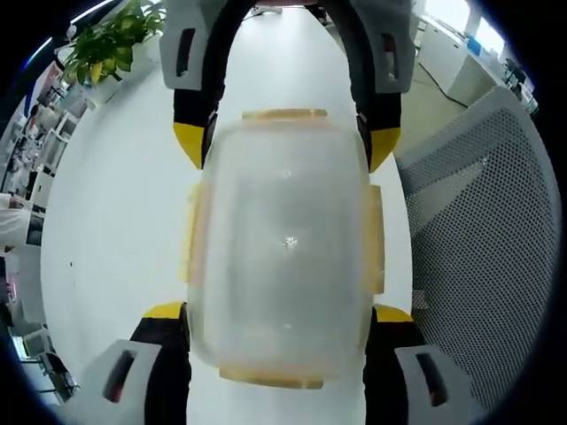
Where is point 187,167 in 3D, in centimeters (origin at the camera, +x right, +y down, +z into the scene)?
(-11.5, -6.3, 20.4)

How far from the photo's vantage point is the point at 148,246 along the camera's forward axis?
0.186m

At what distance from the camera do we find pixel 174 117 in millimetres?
81

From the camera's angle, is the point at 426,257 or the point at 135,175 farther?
the point at 135,175

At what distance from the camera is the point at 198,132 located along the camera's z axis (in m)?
0.091

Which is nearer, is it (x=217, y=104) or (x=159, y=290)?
(x=217, y=104)

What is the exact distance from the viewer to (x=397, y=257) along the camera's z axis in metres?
0.156

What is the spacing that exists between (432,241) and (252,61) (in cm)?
39.9

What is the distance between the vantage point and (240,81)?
0.238 metres

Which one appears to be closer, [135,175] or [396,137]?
[396,137]

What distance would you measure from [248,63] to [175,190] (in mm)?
269

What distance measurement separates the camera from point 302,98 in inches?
8.40

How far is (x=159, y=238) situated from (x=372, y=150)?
0.737 feet

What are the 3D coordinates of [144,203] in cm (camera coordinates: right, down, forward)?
(-18.1, -2.2, 20.2)

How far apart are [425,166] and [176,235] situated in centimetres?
28.0

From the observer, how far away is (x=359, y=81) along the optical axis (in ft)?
0.230

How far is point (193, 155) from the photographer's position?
0.106 m

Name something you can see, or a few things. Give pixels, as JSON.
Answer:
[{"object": "clear plastic container", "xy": [283, 239]}, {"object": "grey mesh chair", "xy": [478, 220]}, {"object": "potted plant", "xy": [106, 49]}, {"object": "white table", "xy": [115, 203]}]
